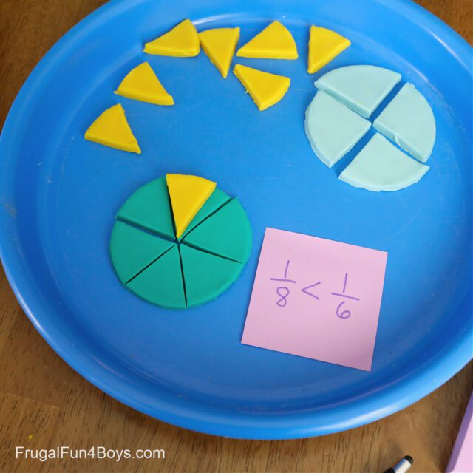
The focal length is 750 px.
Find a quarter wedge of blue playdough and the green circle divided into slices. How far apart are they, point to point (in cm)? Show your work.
Quarter wedge of blue playdough: pixel (383, 167), depth ≈ 49.0 cm
Green circle divided into slices: pixel (186, 253), depth ≈ 47.2 cm
Gap across the image ≈ 13.9 cm
Depth gap = 49.0 − 47.2 = 1.8 cm
Total distance = √(gap across the image² + depth gap²) = √(13.9² + 1.8²) = 14.0 cm
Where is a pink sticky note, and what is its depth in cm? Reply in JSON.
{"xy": [315, 299], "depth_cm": 47.2}
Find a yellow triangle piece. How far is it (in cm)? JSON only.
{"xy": [187, 198], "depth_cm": 47.7}
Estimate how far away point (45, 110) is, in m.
0.500
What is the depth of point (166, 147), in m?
0.505
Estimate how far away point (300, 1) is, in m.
0.538
